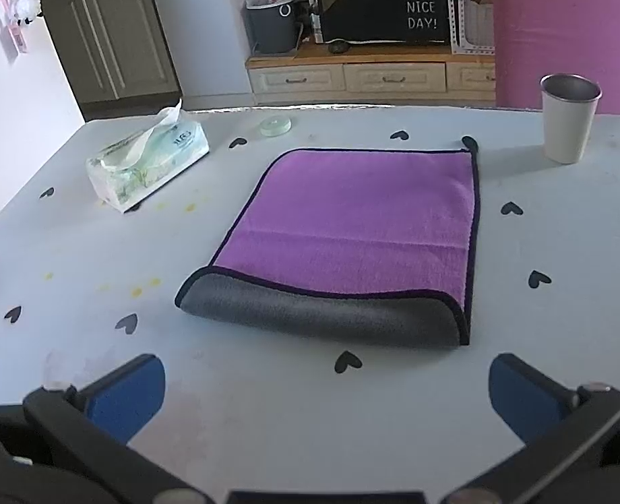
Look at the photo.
[request] Depth reading at the point at 97,172? Measure in cm. A rough figure will do. Don't use digits.
[reply] sixty-eight centimetres
[request] How far away from the viewer does the point at 592,175 sit? Measure in cm. A rough figure will do. Don't use digits.
[reply] fifty-eight centimetres
[request] I want to know how far the point at 286,24 is from the camera. Measure in cm. A rough figure will do. Don't use digits.
[reply] two hundred twenty-eight centimetres
[request] So how much further back is the point at 242,178 than the point at 253,312, then? Measure in cm. A rough figure will do. Don't use digits.
[reply] twenty-one centimetres
[request] i need the depth for the point at 419,153
Measure in cm. A rough figure will do. Don't use digits.
[reply] sixty-seven centimetres
[request] how far away is the point at 49,265 from the camera in this shot
Measure in cm. A rough figure will do. Don't use digits.
[reply] sixty-four centimetres
[request] How far would I have to move to get from the point at 49,265 to the point at 242,178 in a straight line? Measure in cm. A rough figure will do. Don't use digits.
[reply] thirty-one centimetres
